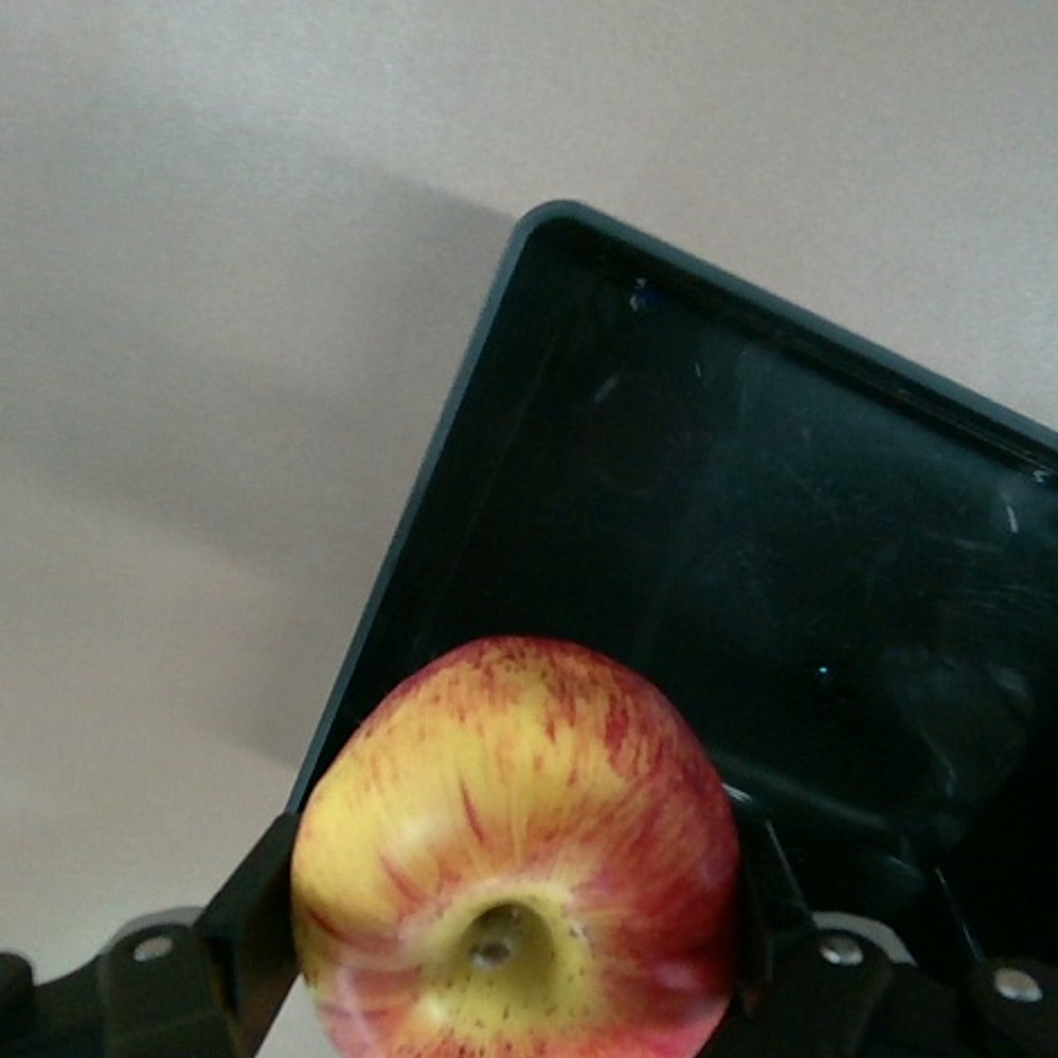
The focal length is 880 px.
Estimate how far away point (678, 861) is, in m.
0.124
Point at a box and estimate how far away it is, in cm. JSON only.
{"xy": [795, 543], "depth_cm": 33.1}
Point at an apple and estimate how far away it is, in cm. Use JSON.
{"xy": [514, 861], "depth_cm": 11.9}
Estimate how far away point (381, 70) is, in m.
0.296
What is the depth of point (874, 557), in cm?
32.9
